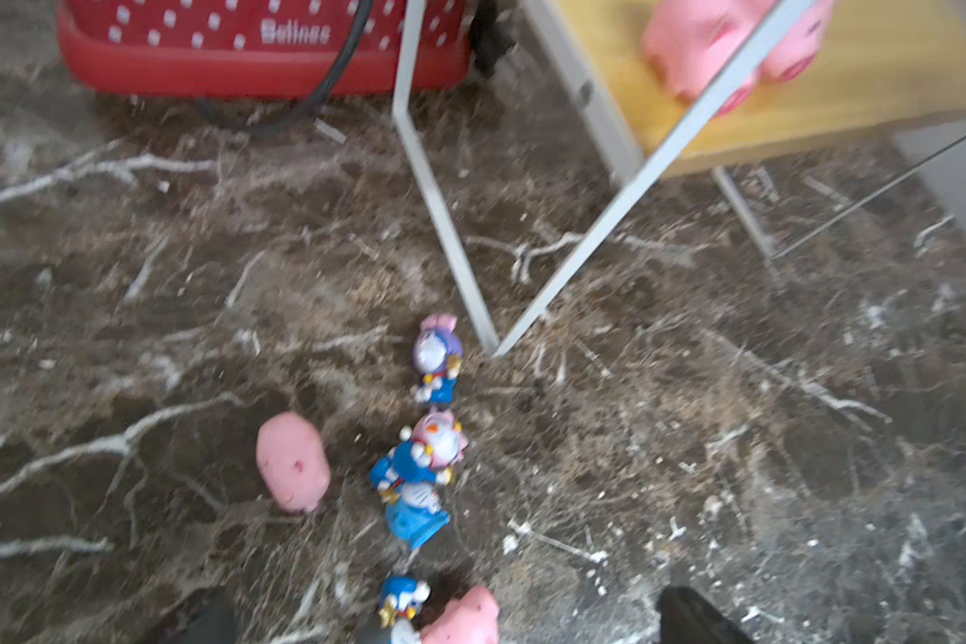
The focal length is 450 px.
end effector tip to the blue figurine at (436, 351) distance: 17.5 cm
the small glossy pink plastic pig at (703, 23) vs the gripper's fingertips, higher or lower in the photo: higher
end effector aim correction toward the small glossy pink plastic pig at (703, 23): 9.0 cm right, 11.4 cm up
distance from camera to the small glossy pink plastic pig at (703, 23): 15.4 cm
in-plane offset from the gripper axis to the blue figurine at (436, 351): 0.4 cm left, 2.8 cm down
